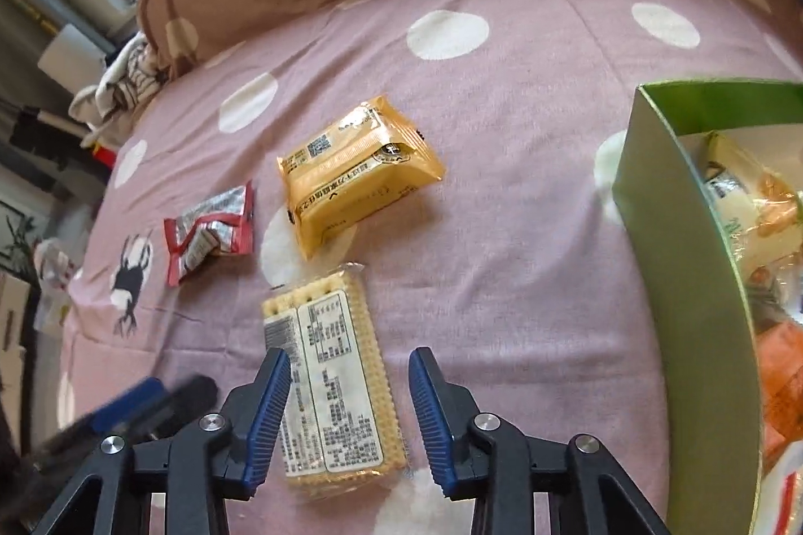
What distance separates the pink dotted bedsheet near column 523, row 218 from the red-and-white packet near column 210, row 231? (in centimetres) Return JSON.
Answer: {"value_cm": 19}
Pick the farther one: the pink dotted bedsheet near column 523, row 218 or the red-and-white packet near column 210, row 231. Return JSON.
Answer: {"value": "red-and-white packet"}
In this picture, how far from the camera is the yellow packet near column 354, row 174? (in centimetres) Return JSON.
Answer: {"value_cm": 17}
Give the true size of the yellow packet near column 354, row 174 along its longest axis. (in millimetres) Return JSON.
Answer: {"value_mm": 84}
